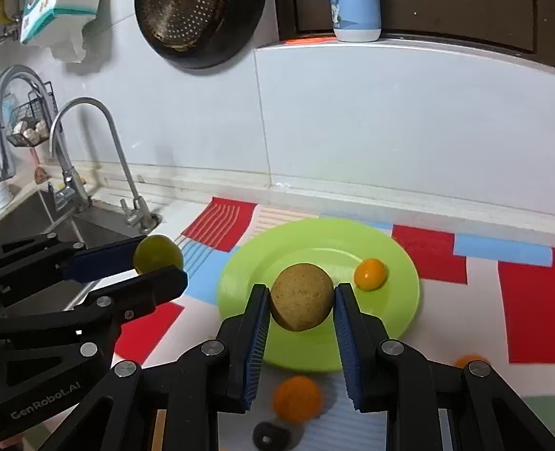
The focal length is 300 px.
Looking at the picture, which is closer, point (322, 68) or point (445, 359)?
point (445, 359)

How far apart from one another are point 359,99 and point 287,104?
0.312 feet

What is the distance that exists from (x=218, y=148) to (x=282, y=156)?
11.3cm

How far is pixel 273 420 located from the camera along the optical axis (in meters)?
0.211

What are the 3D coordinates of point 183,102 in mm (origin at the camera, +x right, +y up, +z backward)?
(-153, 194, -425)

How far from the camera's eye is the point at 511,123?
0.242 meters

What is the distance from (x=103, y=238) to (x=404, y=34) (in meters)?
0.611

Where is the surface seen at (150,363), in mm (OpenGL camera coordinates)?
(-136, -145, -266)

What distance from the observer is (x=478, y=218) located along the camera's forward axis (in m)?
0.317

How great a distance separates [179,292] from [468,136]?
1.091ft

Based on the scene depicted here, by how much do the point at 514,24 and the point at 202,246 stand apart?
525 millimetres

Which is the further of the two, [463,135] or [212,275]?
[212,275]

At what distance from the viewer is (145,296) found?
12.4 cm

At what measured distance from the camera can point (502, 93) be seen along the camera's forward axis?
0.229 metres

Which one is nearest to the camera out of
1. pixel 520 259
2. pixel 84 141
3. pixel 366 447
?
pixel 366 447

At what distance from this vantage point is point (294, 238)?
381mm

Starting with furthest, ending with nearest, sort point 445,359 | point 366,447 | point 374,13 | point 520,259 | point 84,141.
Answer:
point 84,141, point 520,259, point 374,13, point 445,359, point 366,447

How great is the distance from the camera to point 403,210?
359 millimetres

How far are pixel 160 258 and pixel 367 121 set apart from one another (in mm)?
285

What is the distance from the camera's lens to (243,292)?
320 millimetres

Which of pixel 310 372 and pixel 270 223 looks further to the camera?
pixel 270 223

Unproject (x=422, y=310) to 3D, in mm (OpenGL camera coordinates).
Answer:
(153, -93, -277)

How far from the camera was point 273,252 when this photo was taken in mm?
369
